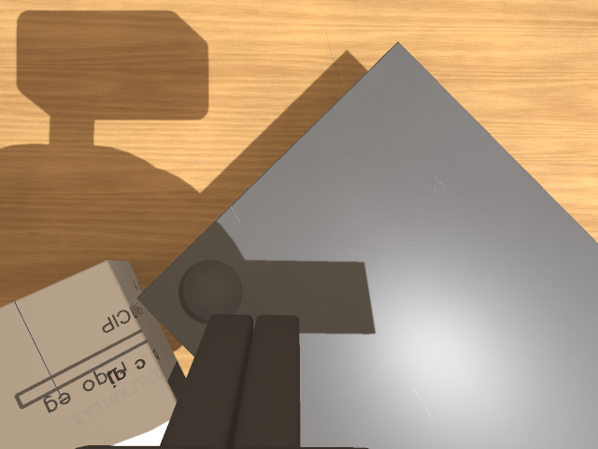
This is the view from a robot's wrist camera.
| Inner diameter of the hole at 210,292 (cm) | 2.1 |
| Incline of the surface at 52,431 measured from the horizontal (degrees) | 15 |
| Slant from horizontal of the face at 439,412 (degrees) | 0 |
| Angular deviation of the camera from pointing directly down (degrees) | 1 |
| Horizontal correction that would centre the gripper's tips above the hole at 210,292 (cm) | 1.8 |
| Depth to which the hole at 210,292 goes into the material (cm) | 0.5 |
